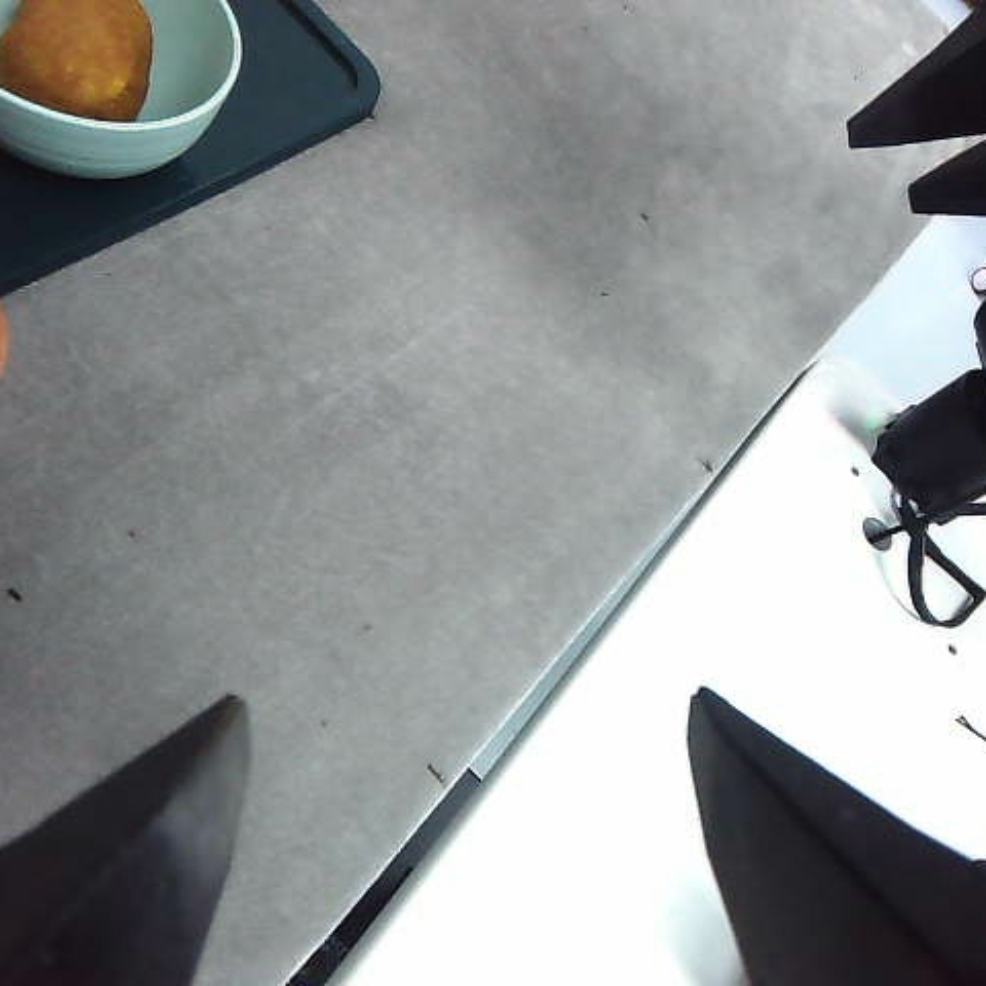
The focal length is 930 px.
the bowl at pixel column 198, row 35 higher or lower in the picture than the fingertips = higher
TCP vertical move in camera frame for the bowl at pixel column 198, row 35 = up
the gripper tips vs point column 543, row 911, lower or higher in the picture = higher
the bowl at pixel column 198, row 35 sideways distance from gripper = left: 11.6cm
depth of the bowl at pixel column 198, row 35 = 39.6cm
